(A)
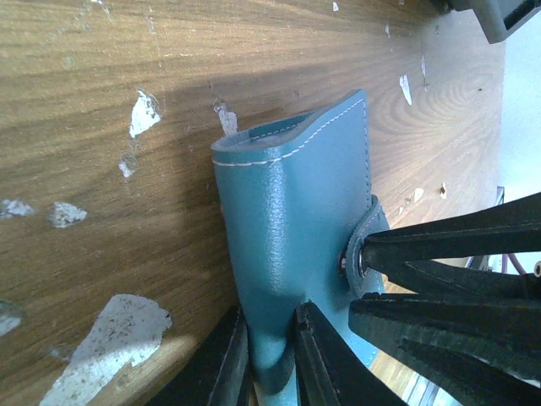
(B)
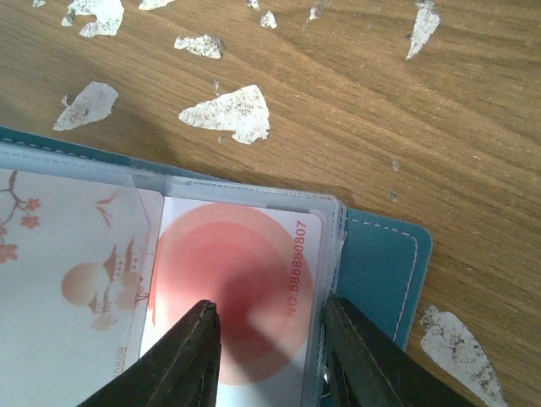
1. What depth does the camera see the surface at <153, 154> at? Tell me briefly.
The depth is 0.121 meters.
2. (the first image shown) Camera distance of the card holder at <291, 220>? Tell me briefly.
The depth is 0.075 meters.
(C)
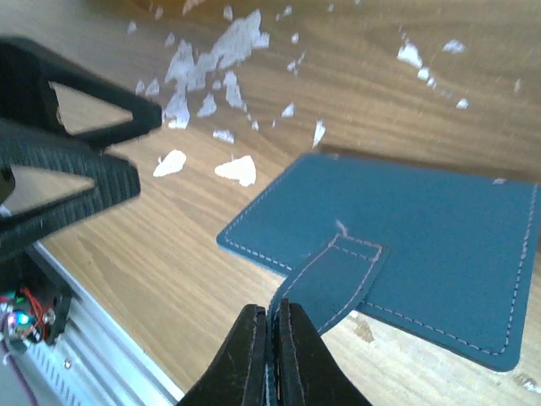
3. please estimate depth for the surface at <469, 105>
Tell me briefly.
The surface at <469, 105> sits about 0.155 meters away.
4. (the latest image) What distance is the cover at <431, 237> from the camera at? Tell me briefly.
0.124 meters or so.
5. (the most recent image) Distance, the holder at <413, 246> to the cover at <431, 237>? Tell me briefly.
About 0.008 meters.
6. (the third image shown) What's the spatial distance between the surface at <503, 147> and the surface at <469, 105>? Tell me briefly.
~0.023 meters
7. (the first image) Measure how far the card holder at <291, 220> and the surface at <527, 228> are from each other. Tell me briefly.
It comes to 0.066 meters.
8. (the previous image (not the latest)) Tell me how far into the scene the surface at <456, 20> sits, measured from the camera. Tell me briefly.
Roughly 0.083 meters.
